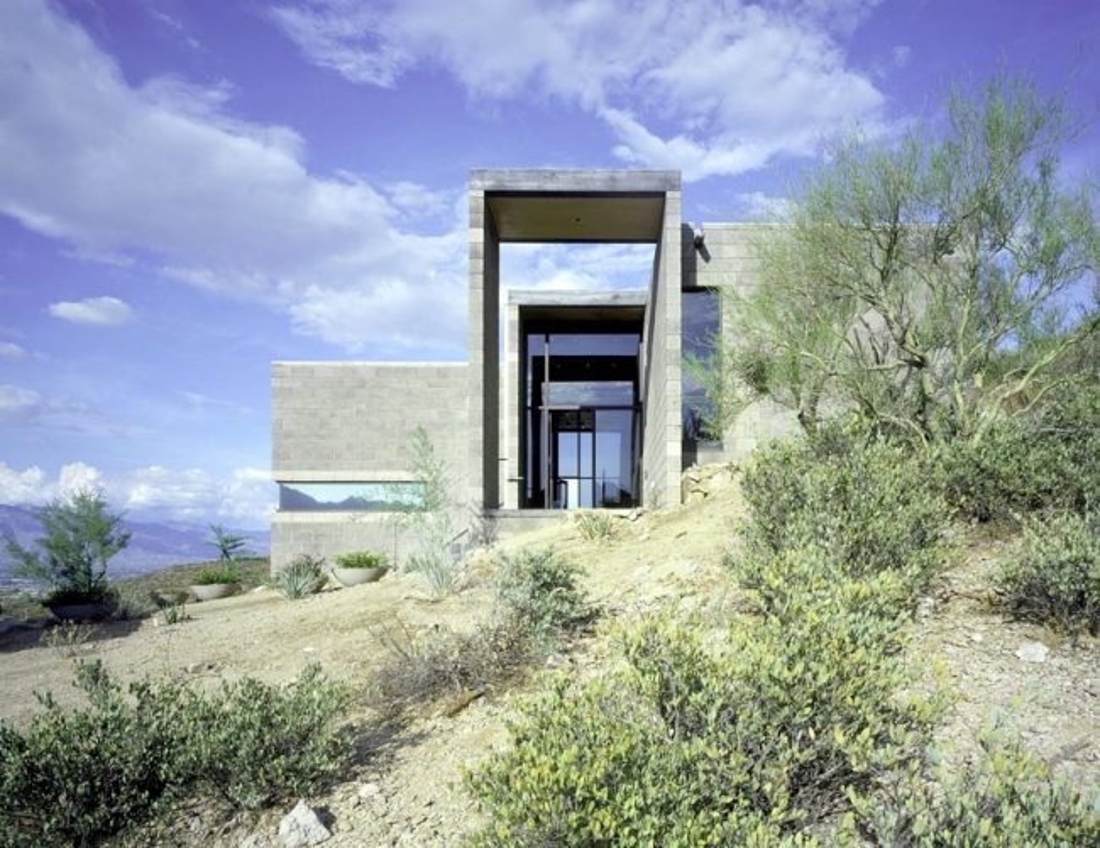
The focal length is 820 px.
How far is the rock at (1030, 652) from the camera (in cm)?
438.5
